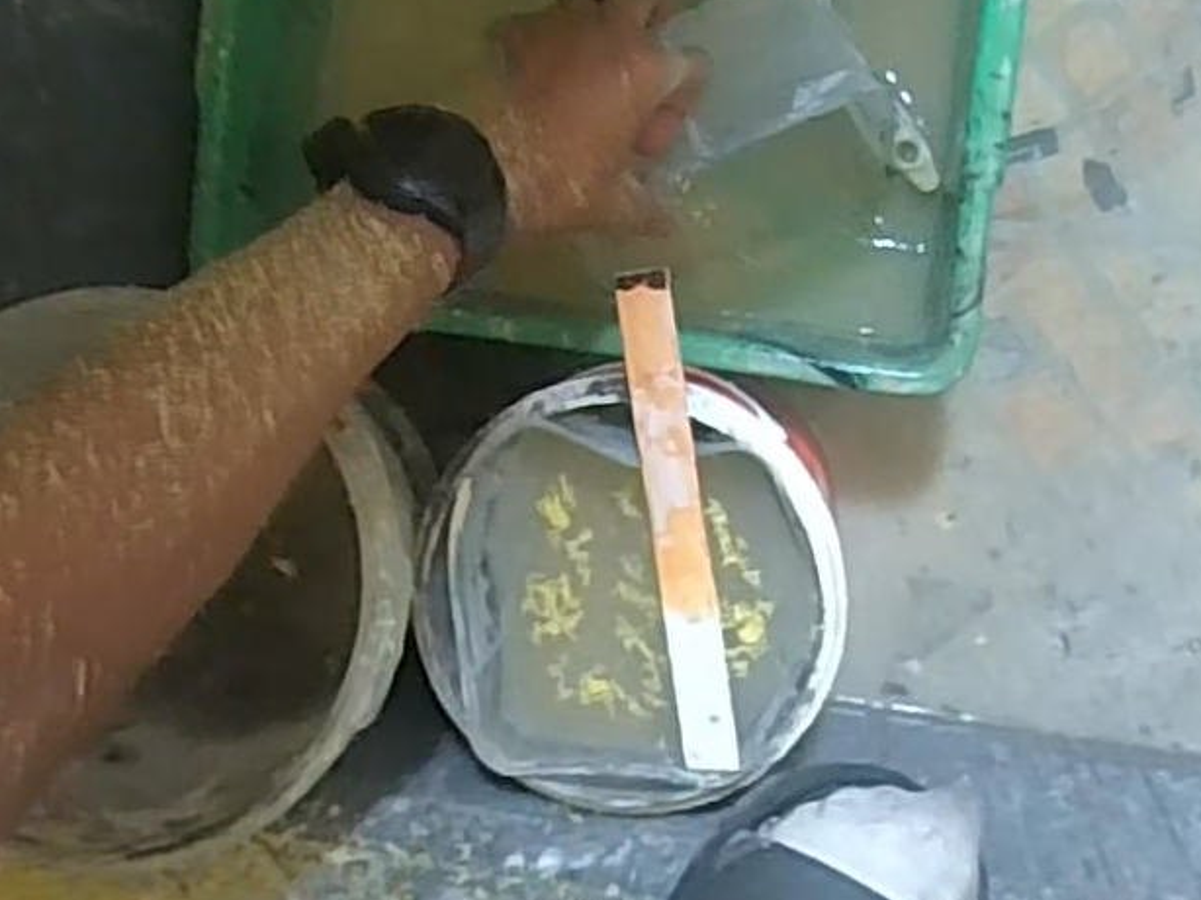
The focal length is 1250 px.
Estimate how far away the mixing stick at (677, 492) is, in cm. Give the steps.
Edge pixels: (640, 270), (713, 772)
Real size ≈ 20.9 cm
Apparent size = √((713 − 640)² + (772 − 270)²) = 507 px
Distance = focal length × real size ÷ apparent size = 1250 × 20.9 ÷ 507 = 51.5 cm
